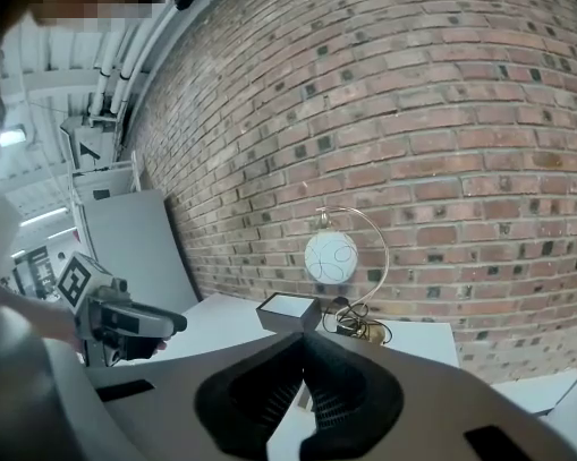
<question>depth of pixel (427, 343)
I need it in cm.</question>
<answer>approximately 31.9cm</answer>
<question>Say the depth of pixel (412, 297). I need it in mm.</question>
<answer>approximately 409mm</answer>
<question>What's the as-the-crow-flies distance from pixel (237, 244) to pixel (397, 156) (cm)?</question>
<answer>approximately 69.8cm</answer>
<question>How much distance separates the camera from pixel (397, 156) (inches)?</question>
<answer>approximately 14.2in</answer>
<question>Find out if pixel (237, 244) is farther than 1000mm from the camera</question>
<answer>nope</answer>
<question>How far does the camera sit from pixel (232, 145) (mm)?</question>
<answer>approximately 648mm</answer>
